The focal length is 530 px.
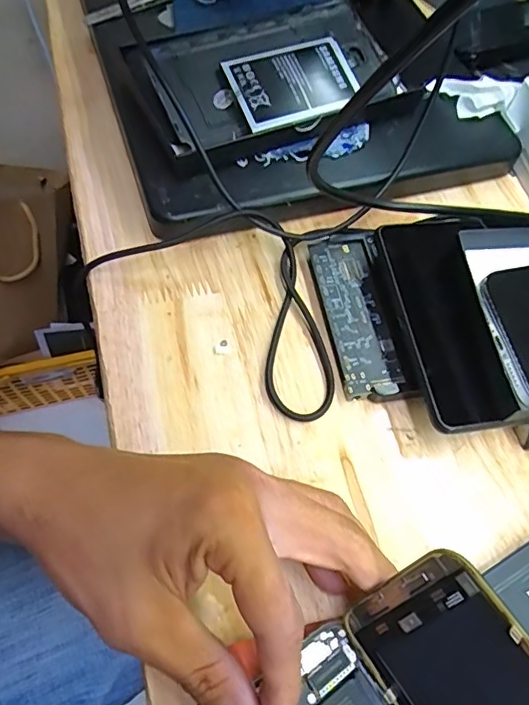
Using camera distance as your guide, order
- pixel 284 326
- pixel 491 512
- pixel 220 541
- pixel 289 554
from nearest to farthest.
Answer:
pixel 220 541 < pixel 289 554 < pixel 491 512 < pixel 284 326

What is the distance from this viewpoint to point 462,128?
361mm

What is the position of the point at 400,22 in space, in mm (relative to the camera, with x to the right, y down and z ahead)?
(117, -284, 454)

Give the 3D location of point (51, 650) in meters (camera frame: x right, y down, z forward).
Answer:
(-0.128, 0.180, 0.317)

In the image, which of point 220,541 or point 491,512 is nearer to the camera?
point 220,541

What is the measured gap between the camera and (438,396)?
254 millimetres

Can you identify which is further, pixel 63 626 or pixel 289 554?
pixel 63 626

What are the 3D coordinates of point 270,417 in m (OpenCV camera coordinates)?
(0.003, 0.034, 0.272)

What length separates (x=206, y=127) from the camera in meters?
0.309

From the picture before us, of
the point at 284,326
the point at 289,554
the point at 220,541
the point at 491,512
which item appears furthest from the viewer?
the point at 284,326

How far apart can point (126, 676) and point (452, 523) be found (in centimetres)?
23.2

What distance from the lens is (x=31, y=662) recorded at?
316 mm

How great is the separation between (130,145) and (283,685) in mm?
316

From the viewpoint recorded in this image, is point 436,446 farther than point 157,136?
No

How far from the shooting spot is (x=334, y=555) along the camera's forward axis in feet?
0.651

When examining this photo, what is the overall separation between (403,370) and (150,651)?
0.577ft

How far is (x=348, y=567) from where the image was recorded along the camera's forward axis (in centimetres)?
19.8

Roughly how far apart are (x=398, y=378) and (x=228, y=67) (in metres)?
0.212

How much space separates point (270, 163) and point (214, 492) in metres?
0.224

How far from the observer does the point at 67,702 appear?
0.331 meters

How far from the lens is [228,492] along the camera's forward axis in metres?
0.178

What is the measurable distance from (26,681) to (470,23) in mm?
617

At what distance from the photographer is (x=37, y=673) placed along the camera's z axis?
1.046 feet
